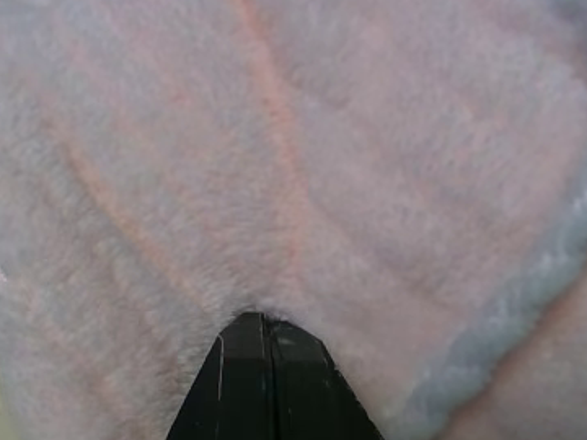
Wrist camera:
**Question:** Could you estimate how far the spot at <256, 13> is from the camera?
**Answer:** 15.5 centimeters

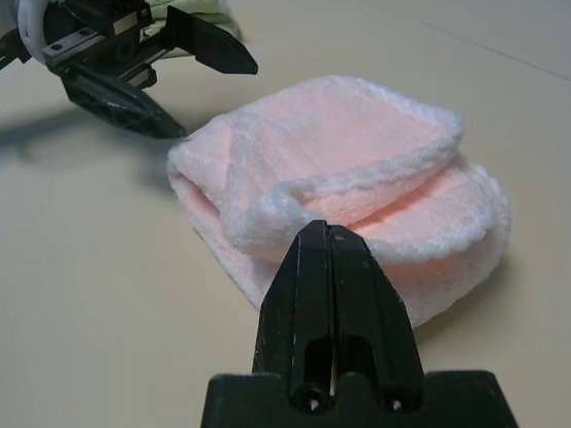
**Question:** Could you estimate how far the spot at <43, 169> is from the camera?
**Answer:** 30.3 centimeters

